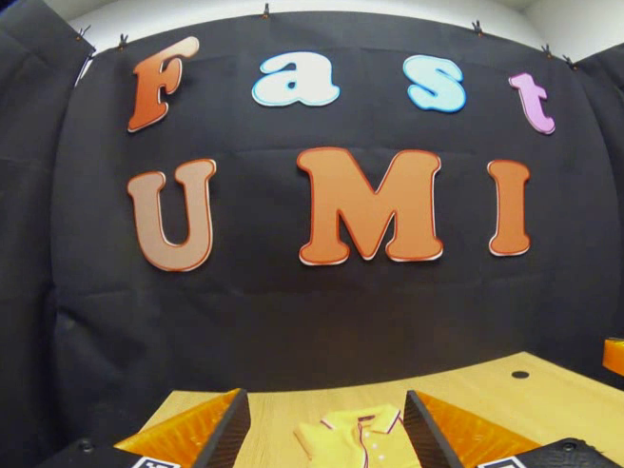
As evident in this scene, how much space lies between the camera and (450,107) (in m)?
0.753

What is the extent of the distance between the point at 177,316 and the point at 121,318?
0.186 m

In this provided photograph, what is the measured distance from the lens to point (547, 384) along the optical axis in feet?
1.750

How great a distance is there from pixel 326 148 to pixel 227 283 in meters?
0.450

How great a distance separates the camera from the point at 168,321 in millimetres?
716

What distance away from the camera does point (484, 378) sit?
26.24 inches

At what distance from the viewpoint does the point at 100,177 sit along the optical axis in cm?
70.9

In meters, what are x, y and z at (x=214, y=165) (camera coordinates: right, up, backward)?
(-0.243, 0.197, -0.719)

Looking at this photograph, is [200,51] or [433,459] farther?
[200,51]

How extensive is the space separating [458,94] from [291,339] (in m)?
0.933

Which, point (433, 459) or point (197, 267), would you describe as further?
point (197, 267)

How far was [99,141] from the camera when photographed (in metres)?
0.709

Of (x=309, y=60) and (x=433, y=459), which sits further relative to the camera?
(x=309, y=60)

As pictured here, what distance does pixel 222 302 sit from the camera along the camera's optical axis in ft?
2.373

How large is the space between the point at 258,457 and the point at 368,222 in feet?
2.115

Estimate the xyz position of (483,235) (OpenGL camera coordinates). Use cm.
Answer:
(47.5, 0.6, -75.0)

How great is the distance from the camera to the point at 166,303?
0.717 m

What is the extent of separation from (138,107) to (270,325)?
2.617 ft

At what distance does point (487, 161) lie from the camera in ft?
2.464

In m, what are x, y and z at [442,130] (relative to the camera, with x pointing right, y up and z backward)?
(0.356, 0.336, -0.749)

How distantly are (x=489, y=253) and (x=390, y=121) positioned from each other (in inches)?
19.48
